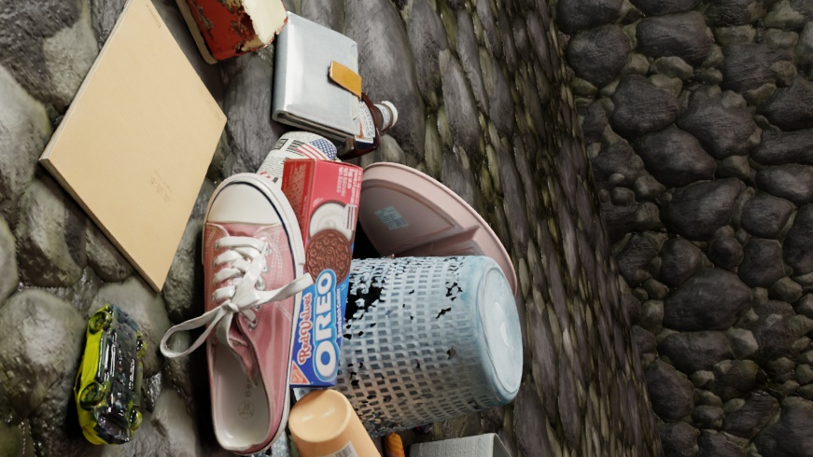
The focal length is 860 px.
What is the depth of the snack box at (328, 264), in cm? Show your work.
Edges: (323, 160), (299, 387)
Physical size ≈ 21.1 cm
Size in pixels = √((323 − 299)² + (387 − 160)²) = 228 px
Distance = focal length × physical size / size in pixels = 860 × 21.1 / 228 = 79.6 cm
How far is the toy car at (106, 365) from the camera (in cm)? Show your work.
Edges: (113, 304), (106, 444)
Physical size ≈ 9.8 cm
Size in pixels = √((113 − 106)² + (444 − 304)²) = 140 px
Distance = focal length × physical size / size in pixels = 860 × 9.8 / 140 = 60.2 cm
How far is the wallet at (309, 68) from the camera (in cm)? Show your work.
Edges: (315, 22), (315, 133)
Physical size ≈ 12.1 cm
Size in pixels = 133 − 22 = 111 px
Distance = focal length × physical size / size in pixels = 860 × 12.1 / 111 = 93.7 cm
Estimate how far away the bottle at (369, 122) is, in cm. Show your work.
Edges: (391, 102), (339, 158)
Physical size ≈ 9.4 cm
Size in pixels = √((391 − 339)² + (158 − 102)²) = 76 px
Distance = focal length × physical size / size in pixels = 860 × 9.4 / 76 = 106.4 cm
